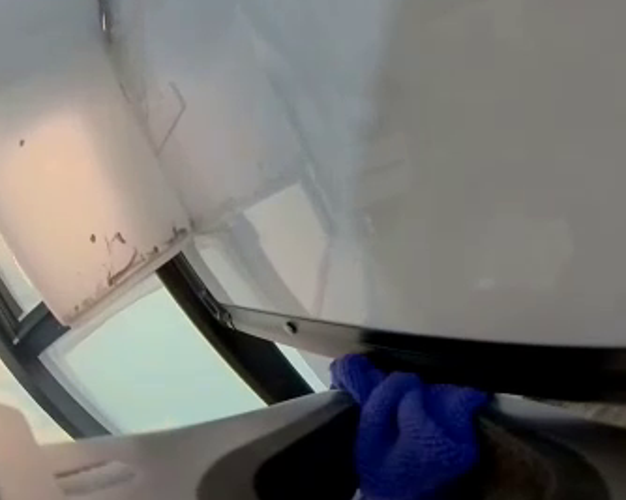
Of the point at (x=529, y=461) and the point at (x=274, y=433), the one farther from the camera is the point at (x=274, y=433).
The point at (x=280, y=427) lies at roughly 3.0 inches from the camera.
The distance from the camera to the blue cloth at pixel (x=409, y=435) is 3.0 inches.
